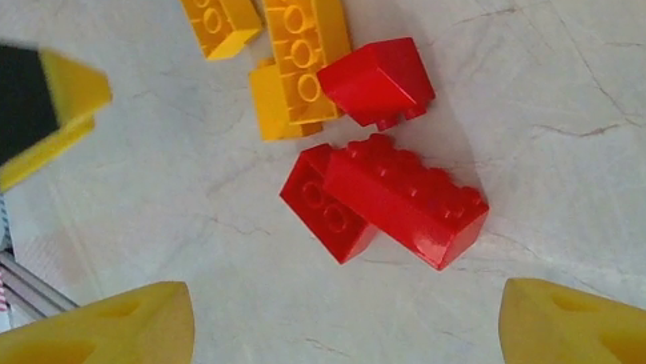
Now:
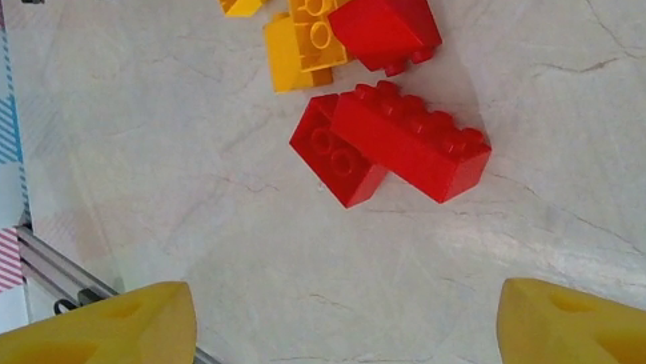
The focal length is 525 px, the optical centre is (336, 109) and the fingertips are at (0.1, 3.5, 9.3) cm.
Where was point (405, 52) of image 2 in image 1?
[398, 109]
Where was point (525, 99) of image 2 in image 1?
[523, 160]
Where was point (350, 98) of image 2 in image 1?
[342, 156]
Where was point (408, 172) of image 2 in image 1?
[404, 236]
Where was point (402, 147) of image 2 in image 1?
[398, 211]
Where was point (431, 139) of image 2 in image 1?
[427, 205]
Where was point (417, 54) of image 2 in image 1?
[410, 110]
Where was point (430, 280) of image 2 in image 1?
[429, 333]
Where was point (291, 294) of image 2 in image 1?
[285, 337]
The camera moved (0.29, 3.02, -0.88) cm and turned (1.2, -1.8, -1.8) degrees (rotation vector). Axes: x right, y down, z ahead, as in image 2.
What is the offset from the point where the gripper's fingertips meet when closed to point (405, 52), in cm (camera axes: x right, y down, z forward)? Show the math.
Match in image 1: (398, 109)
Lens distortion: small
With the camera's turn undone = (398, 109) rotated by (-1.2, 1.8, 1.8) degrees = (415, 122)
Disparity in y = 122 − 52 = 70 px
Pixels from centre = 122 − 109 = 13 px
Depth = (focal length × move down − pixels from centre × move ahead) / disparity = (525 × 3.02 − 13 × (-0.88)) / 70 = (1585.5 − (-11.44)) / 70 = 1596.94 / 70 = 22.8 cm
Right of the camera = (x − centre x) × depth / focal length = (405 − 336) × 22.8 / 525 = 3.0 cm
Down from the camera = (y − centre y) × depth / focal length = (52 − 109) × 22.8 / 525 = -2.5 cm
From the fingertips = (right, down, depth) − fingertips = (3.0, -2.5, 22.8) − (0.1, 3.5, 9.3) = (2.9, -6.0, 13.5) cm
Between the fingers? no
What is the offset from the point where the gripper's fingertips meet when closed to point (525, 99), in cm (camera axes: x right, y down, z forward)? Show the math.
Match in image 1: (523, 160)
Lens distortion: small
With the camera's turn undone = (523, 160) rotated by (-1.2, 1.8, 1.8) degrees = (540, 178)
Disparity in y = 178 − 99 = 79 px
Pixels from centre = 178 − 109 = 69 px
Depth = (focal length × move down − pixels from centre × move ahead) / disparity = (525 × 3.02 − 69 × (-0.88)) / 79 = (1585.5 − (-60.72)) / 79 = 1646.22 / 79 = 20.8 cm
Right of the camera = (x − centre x) × depth / focal length = (525 − 336) × 20.8 / 525 = 7.5 cm
Down from the camera = (y − centre y) × depth / focal length = (99 − 109) × 20.8 / 525 = -0.4 cm
From the fingertips = (right, down, depth) − fingertips = (7.5, -0.4, 20.8) − (0.1, 3.5, 9.3) = (7.4, -3.9, 11.5) cm
Between the fingers? no
